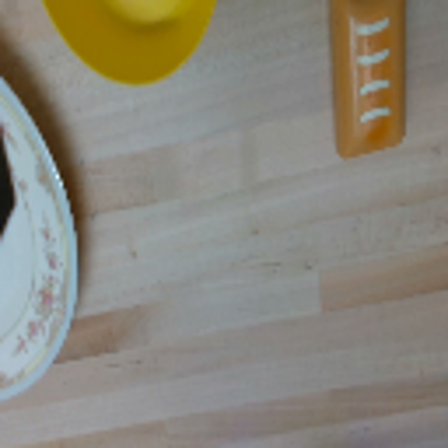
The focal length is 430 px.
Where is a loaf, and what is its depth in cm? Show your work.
Pixel: (369, 75)
Endpoints: (334, 78), (404, 78)
Apparent span = 404 − 334 = 70 px
Actual span ≈ 4.7 cm
Depth = focal length × actual span ÷ apparent span = 430 × 4.7 ÷ 70 = 28.9 cm
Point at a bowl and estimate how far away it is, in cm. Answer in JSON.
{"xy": [131, 36], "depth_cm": 31.2}
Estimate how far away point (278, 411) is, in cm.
45.2
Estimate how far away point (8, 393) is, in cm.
42.7
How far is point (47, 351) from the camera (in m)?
0.406
